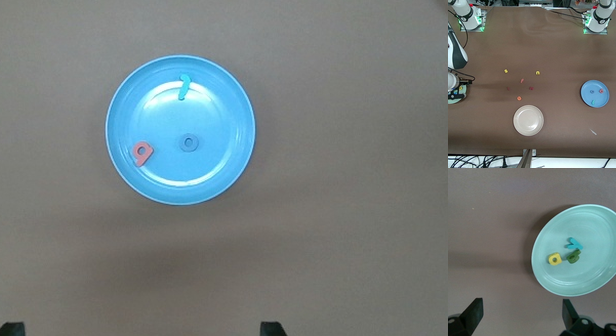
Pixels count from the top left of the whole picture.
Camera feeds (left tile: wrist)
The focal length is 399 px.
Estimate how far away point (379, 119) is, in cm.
54.0
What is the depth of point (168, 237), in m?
0.575
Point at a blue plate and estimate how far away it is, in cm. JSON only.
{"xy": [223, 105], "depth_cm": 53.3}
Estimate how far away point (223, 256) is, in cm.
57.8
